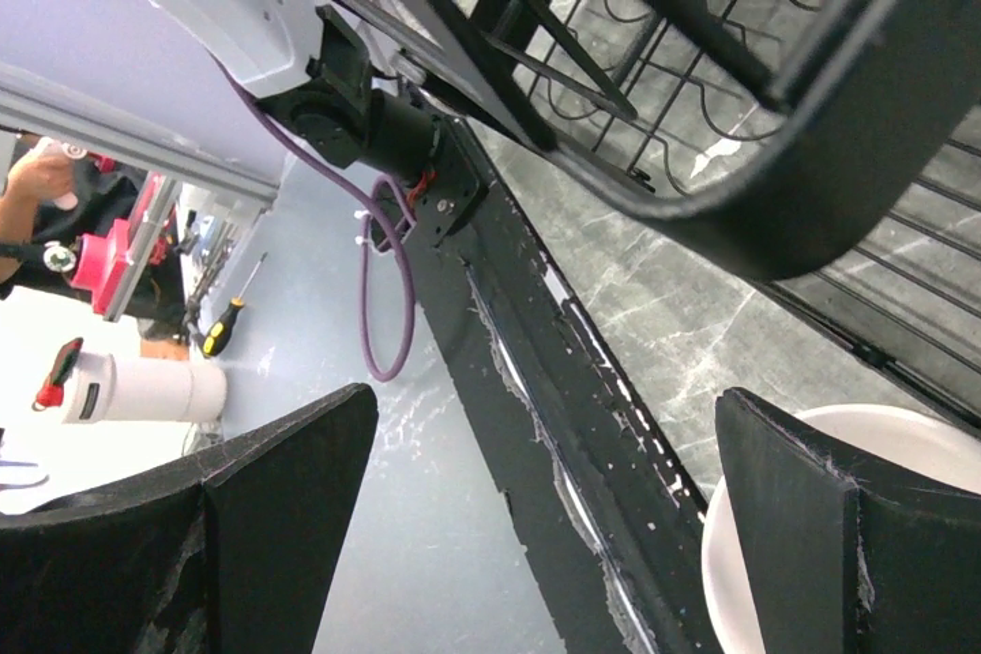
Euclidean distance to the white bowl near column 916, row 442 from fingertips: 125 mm
